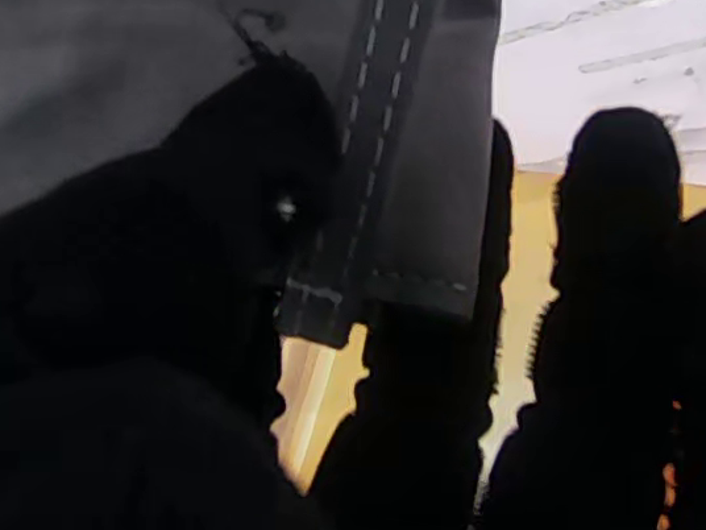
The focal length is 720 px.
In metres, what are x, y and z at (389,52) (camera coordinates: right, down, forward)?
(0.005, -0.032, 0.105)

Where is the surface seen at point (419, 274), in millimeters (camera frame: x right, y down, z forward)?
(10, 1, 113)

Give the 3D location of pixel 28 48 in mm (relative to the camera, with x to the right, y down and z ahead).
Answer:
(-65, -43, 139)

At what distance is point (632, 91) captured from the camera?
38.6cm

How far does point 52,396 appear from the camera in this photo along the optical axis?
59mm

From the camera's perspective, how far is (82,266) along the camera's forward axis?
0.223 ft

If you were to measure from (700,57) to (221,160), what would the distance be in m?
0.318

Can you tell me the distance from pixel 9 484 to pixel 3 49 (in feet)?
0.375

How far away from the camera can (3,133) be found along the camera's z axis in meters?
0.144

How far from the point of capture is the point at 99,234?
7.0 centimetres

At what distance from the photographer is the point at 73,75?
13.8 cm

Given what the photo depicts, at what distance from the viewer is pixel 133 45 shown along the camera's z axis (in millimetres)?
134

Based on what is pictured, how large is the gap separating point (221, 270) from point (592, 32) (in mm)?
305

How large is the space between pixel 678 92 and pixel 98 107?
32.8 cm

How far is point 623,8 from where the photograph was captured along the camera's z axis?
302 millimetres

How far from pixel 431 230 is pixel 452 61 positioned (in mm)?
26

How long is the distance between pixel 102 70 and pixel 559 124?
380mm

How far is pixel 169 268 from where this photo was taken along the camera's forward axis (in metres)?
0.072
